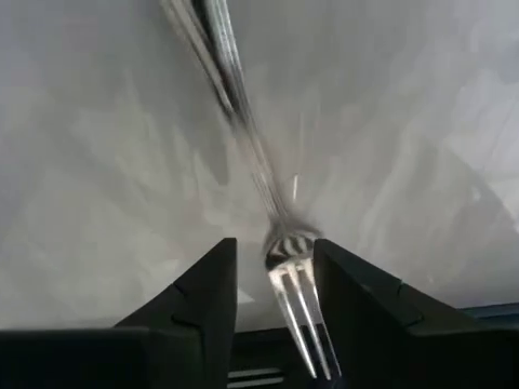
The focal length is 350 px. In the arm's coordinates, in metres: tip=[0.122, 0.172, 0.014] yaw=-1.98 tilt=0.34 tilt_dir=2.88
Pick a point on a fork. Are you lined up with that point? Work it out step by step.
Fork: pixel (252, 151)
Spot straight below the gripper: (278, 209)
Offset right in the picture ≈ -0.009 m
Offset up in the picture ≈ 0.024 m
Picture right, in the arm's axes = (cos(yaw), sin(yaw)) = (cos(-1.98), sin(-1.98)) = (-0.398, -0.917)
Picture up, in the arm's axes = (-sin(yaw), cos(yaw)) = (0.917, -0.398)
Move = offset right × picture right + offset up × picture up = -0.009 × (-0.398, -0.917) + 0.024 × (0.917, -0.398) = (0.026, -0.001) m
New position = tip + move = (0.122, 0.172) + (0.026, -0.001) = (0.148, 0.171) m
Distance to move = √(0.026² + (-0.001)²) = 0.026 m
Lined up (within 0.02 m)? 0.026 ≥ 0.02, so no
